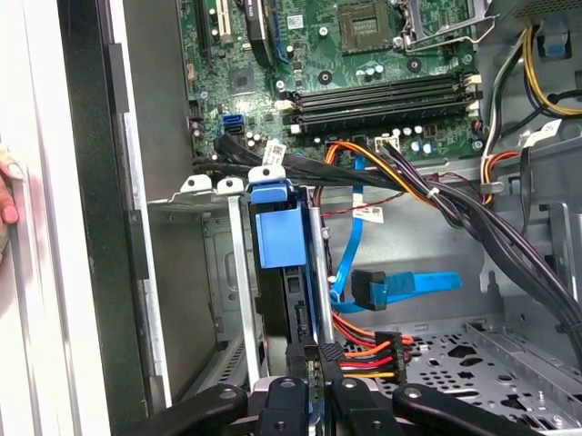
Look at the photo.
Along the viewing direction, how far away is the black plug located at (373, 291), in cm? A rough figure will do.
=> ~20 cm
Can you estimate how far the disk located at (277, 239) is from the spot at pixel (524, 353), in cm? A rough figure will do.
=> ~21 cm
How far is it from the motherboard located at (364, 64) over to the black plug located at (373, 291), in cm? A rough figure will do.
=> ~20 cm
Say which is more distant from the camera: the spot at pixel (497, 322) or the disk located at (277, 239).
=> the spot at pixel (497, 322)
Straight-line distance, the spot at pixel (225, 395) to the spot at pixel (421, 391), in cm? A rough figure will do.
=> ~6 cm
